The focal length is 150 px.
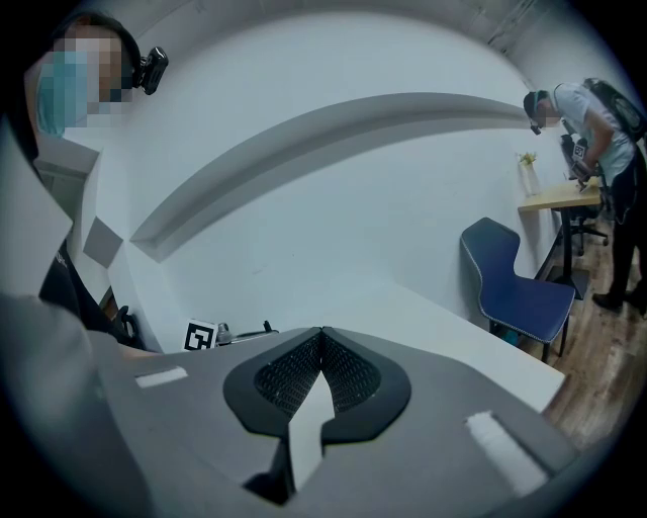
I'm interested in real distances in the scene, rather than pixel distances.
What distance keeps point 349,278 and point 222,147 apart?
2.314 ft

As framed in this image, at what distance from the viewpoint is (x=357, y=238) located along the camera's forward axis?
612mm

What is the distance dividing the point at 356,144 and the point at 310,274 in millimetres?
605

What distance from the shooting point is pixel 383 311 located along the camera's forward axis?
1.531ft

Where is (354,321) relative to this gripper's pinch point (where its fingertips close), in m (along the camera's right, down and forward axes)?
(0.104, 0.171, 0.380)

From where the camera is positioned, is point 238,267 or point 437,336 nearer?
point 437,336

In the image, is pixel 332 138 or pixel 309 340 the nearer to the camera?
pixel 309 340

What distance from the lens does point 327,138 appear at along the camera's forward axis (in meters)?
0.582

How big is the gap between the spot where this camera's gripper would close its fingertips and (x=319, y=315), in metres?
0.564

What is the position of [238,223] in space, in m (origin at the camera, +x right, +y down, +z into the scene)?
(-0.384, -0.139, 0.611)

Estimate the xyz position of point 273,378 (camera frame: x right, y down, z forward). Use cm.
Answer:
(-2.6, 6.1, 6.1)

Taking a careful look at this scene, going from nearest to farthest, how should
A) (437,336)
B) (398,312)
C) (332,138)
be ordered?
(437,336), (398,312), (332,138)

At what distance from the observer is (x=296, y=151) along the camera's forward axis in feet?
1.928

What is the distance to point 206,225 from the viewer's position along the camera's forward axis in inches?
24.08

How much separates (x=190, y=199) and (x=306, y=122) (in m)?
0.612

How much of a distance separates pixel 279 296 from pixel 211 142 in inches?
27.00

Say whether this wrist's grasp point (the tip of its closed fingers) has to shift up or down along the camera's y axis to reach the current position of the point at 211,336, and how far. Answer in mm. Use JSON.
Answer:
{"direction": "down", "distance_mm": 99}

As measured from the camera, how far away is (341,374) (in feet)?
0.256

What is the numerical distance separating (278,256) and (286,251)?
0.041 metres

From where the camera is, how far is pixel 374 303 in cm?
53.8

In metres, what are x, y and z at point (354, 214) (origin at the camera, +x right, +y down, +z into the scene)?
(0.117, -0.162, 0.606)

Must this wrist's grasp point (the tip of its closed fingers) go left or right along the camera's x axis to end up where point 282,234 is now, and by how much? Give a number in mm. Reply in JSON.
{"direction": "left", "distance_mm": 170}

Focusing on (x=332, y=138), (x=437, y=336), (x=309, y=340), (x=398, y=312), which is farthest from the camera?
(x=332, y=138)

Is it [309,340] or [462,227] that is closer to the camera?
[309,340]

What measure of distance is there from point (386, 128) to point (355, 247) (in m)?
0.593

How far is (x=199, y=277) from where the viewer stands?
629 mm

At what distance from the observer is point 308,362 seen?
0.287ft
